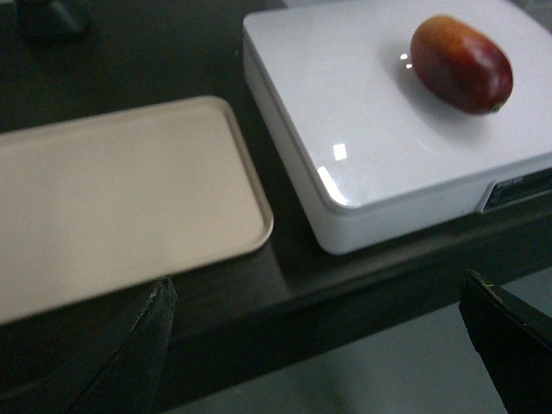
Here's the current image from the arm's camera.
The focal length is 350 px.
Q: Trimming one side off the image so that the mango stays in, which side goes, the left or right?
A: left
Q: Swinging the camera right or left: which one points it more at the mango?
A: right
